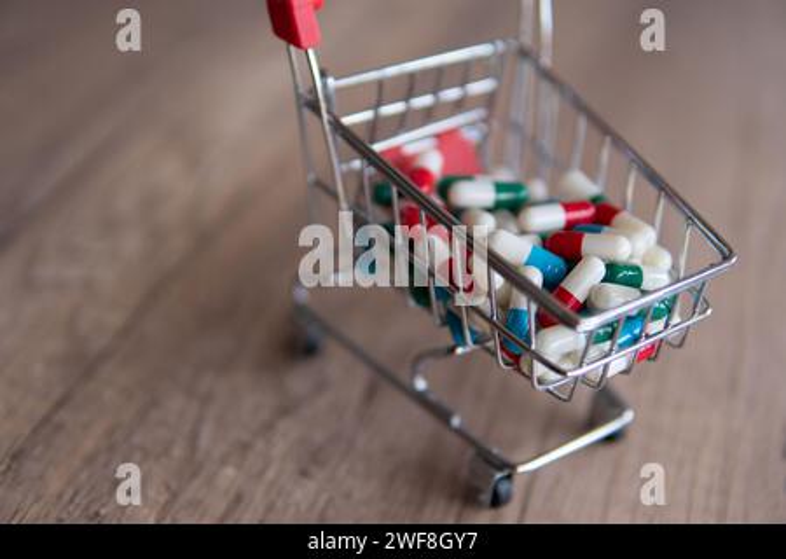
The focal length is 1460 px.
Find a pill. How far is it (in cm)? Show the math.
Position in the image: (521, 311)
Edges: (510, 353), (531, 268)
Apparent size = sqrt((531 - 510)^2 + (353 - 268)^2) = 88 px
True size ≈ 1.8 cm
Depth = focal length * true size / apparent size = 1460 * 1.8 / 88 = 29.9 cm
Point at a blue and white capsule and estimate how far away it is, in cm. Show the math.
Position in the image: (528, 255)
Edges: (489, 236), (565, 275)
Apparent size = sqrt((565 - 489)^2 + (275 - 236)^2) = 85 px
True size ≈ 1.7 cm
Depth = focal length * true size / apparent size = 1460 * 1.7 / 85 = 29.2 cm
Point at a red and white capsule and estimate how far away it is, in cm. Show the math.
Position in the image: (589, 245)
Edges: (545, 241), (631, 248)
Apparent size = sqrt((631 - 545)^2 + (248 - 241)^2) = 86 px
True size ≈ 1.8 cm
Depth = focal length * true size / apparent size = 1460 * 1.8 / 86 = 30.6 cm
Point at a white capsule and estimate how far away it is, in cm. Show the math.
Position in the image: (598, 371)
Edges: (566, 358), (629, 367)
Apparent size = sqrt((629 - 566)^2 + (367 - 358)^2) = 64 px
True size ≈ 1.3 cm
Depth = focal length * true size / apparent size = 1460 * 1.3 / 64 = 29.7 cm
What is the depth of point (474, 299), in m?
0.301
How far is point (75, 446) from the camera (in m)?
0.341
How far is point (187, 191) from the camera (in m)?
0.420
